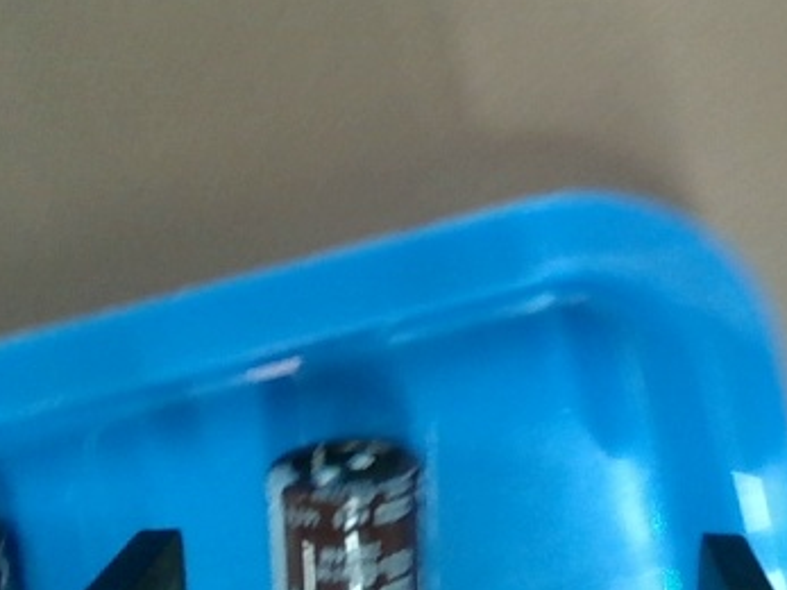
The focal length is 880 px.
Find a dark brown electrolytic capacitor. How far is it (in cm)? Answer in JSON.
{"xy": [343, 579], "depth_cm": 15.7}
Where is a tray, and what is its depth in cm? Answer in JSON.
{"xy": [515, 243], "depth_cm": 14.8}
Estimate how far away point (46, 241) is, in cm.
18.3
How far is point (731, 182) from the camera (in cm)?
18.1
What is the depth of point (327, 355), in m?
0.182
